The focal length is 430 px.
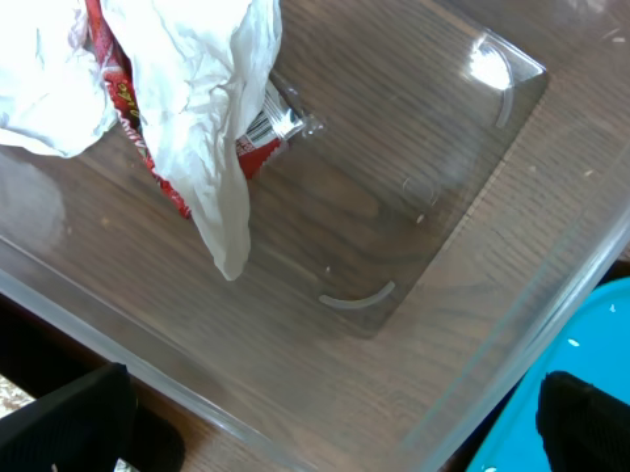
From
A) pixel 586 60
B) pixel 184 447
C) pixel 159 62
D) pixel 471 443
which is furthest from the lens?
pixel 184 447

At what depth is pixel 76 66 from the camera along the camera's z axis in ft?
0.641

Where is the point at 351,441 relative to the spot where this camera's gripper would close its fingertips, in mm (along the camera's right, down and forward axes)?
(16, 79, 138)

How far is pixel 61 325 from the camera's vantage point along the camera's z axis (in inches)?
9.39

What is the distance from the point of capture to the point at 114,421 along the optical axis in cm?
9.0

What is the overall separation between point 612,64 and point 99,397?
0.238 meters

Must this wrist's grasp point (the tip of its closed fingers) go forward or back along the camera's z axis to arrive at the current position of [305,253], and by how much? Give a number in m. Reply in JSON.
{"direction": "forward", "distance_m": 0.125}

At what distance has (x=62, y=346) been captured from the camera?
0.788ft

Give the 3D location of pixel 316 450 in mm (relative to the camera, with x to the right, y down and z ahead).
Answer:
(1, 119, 236)

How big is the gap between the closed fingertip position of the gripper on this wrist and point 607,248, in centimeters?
8.1

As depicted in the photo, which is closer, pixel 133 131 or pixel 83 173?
pixel 133 131

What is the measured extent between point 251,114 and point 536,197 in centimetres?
14.1

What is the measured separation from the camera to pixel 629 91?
0.626ft

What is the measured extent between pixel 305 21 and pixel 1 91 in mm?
143

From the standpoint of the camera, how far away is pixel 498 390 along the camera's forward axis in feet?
0.380

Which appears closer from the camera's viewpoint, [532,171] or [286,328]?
[532,171]

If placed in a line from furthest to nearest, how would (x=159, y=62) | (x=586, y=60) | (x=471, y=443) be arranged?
(x=471, y=443) > (x=586, y=60) > (x=159, y=62)

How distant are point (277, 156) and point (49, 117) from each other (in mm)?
105

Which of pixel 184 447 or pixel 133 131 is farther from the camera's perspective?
pixel 184 447

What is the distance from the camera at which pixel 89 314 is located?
23.9 centimetres

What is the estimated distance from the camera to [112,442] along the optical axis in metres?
0.089

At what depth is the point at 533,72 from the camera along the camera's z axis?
194mm

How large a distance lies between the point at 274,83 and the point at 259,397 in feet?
0.543

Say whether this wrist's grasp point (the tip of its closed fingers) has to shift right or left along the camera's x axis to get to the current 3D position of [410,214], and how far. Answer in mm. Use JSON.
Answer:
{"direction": "right", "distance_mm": 43}

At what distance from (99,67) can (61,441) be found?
171mm

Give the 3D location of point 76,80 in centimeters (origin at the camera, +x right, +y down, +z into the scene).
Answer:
(-10.7, -7.0, 19.7)

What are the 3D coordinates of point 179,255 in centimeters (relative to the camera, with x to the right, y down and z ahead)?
(-7.1, 1.0, 22.8)
